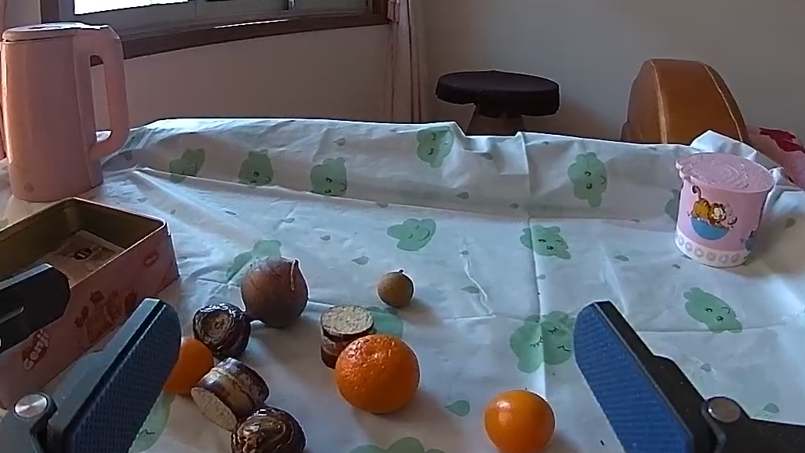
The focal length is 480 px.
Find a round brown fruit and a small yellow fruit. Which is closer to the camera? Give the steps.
Round brown fruit: pixel (276, 291), depth ~ 29.8 cm
Small yellow fruit: pixel (393, 288), depth ~ 33.6 cm
Compare the depths: 29.8 < 33.6
Closer: round brown fruit
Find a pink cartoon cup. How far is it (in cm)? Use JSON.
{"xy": [726, 189], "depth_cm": 33.5}
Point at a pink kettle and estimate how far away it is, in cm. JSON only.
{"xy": [55, 151], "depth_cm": 50.2}
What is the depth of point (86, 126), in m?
0.532
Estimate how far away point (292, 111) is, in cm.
201.9
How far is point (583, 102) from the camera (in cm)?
240.0
